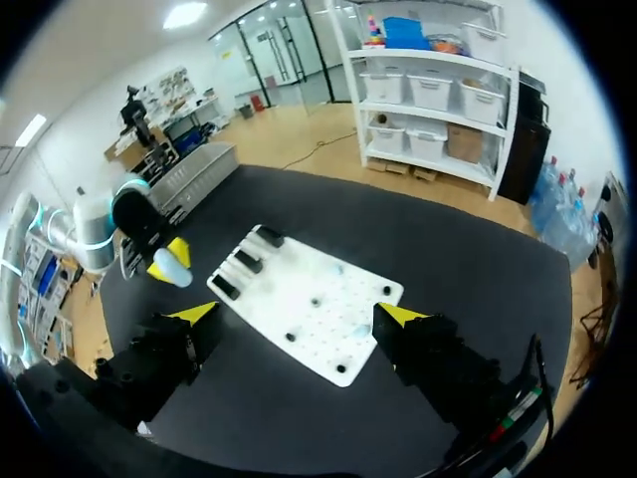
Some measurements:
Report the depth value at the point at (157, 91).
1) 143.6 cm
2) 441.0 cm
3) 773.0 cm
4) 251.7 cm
4
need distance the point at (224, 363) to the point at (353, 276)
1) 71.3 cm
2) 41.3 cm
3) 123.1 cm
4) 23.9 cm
4
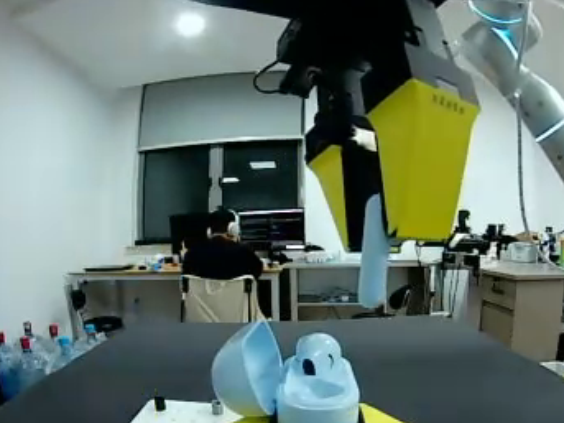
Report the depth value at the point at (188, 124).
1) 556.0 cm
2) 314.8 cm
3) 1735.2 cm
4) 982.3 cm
2
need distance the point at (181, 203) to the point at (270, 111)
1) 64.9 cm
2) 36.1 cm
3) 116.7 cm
3
